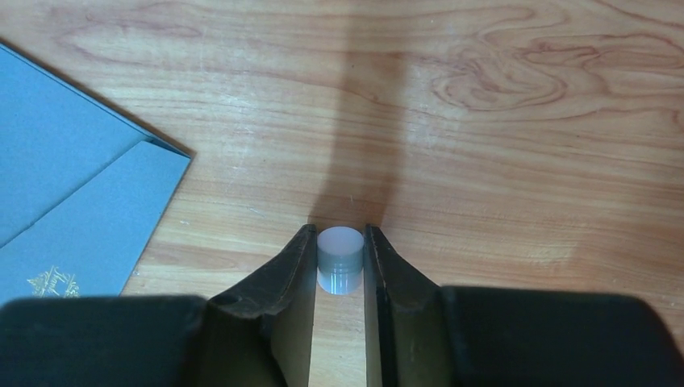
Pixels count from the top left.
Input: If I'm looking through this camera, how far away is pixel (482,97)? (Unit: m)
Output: 0.121m
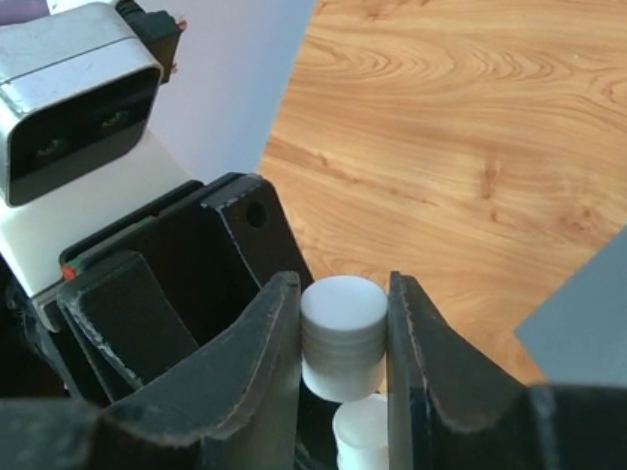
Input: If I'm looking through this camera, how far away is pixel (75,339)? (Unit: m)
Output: 0.176m
